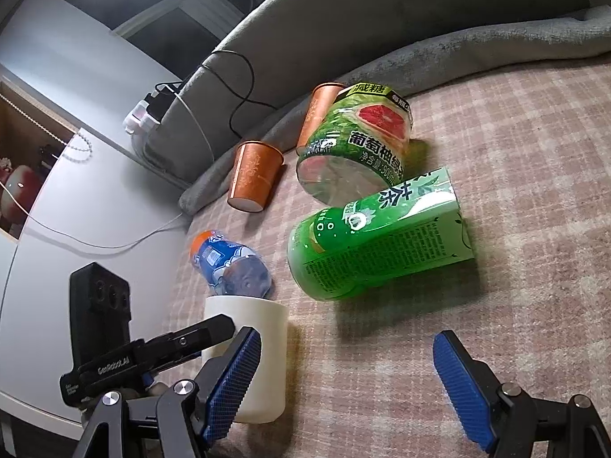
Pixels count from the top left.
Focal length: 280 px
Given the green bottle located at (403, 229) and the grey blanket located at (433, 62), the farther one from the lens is the grey blanket.
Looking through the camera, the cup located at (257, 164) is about 32.8 centimetres away.
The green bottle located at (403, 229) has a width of 5.1 centimetres.
